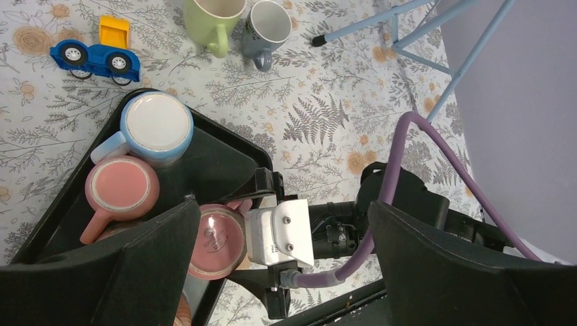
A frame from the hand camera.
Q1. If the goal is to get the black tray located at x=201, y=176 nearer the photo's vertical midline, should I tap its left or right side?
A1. Left.

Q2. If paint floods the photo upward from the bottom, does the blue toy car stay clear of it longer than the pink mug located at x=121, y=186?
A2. Yes.

